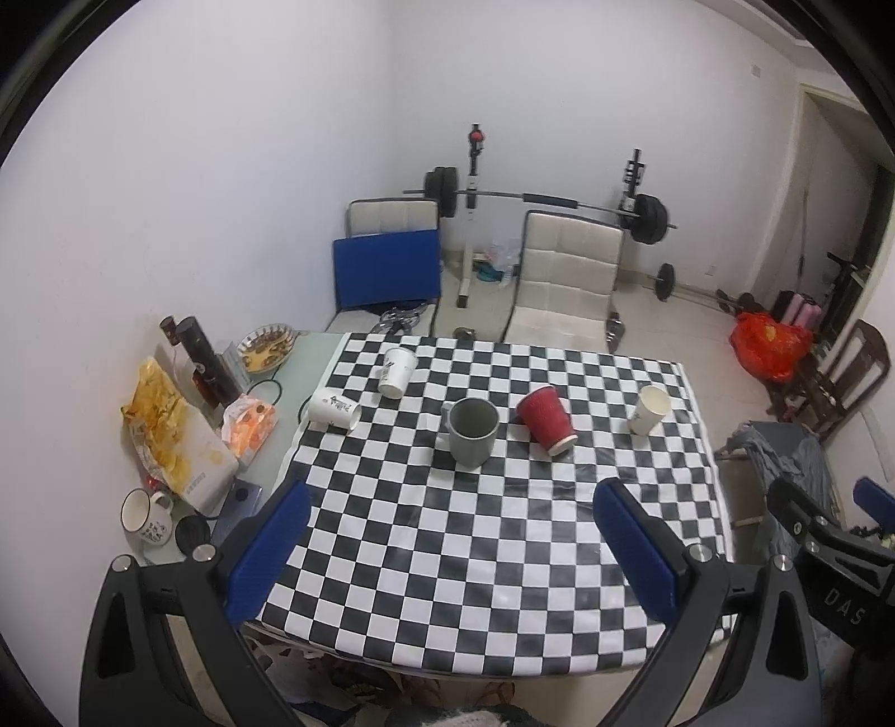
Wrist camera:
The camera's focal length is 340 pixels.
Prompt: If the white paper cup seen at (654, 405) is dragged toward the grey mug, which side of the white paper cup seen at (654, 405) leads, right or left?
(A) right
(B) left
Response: B

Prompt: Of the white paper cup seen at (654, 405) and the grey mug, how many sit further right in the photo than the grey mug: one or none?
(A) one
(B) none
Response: A

